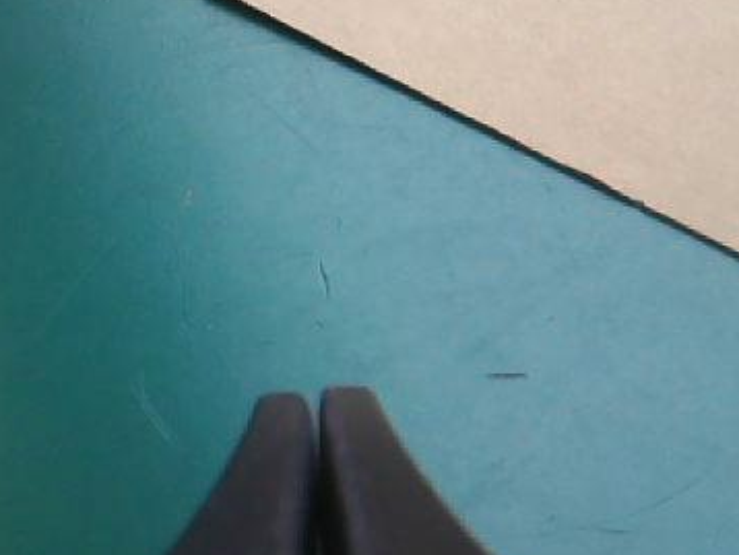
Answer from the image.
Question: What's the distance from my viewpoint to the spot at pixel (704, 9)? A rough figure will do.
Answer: around 0.29 metres

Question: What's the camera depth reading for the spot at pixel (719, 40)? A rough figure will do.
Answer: around 0.29 metres

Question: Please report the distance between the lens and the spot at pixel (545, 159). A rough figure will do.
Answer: around 0.27 metres

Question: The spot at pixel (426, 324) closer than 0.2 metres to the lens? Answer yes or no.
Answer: no

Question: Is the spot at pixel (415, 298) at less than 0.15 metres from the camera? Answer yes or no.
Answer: no

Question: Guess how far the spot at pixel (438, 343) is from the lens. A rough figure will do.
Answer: around 0.26 metres

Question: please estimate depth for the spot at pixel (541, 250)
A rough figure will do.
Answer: around 0.26 metres

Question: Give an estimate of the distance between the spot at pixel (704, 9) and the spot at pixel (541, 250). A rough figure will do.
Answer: around 0.09 metres

